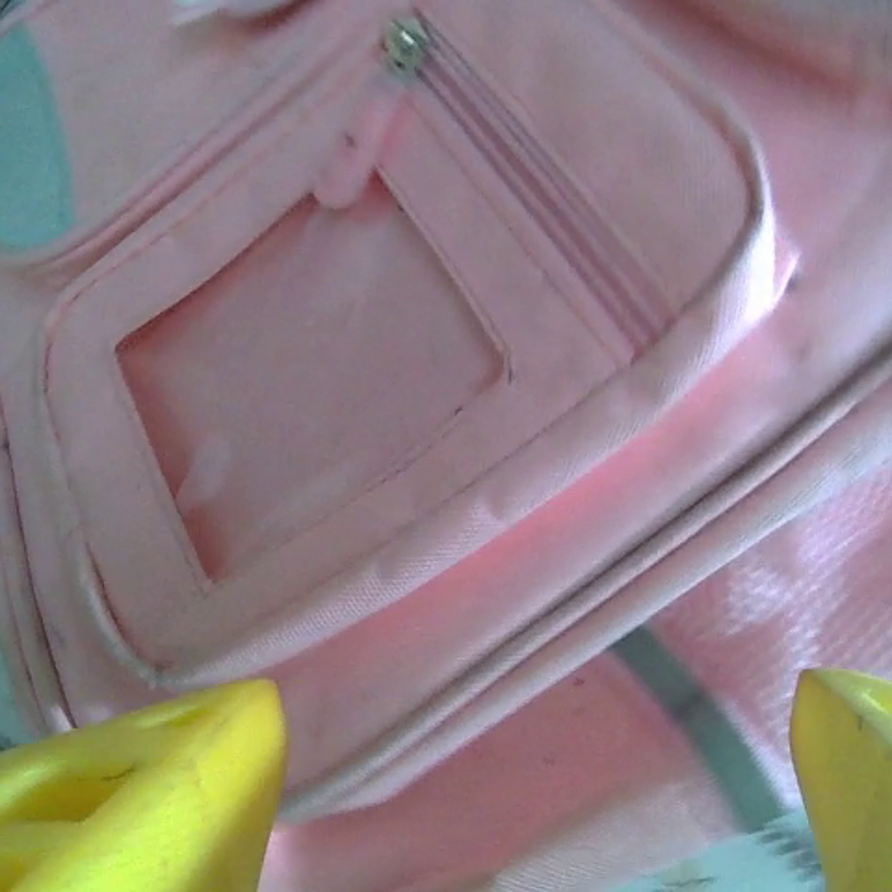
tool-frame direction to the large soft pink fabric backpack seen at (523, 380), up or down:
up
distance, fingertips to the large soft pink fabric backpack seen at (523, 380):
0.061m
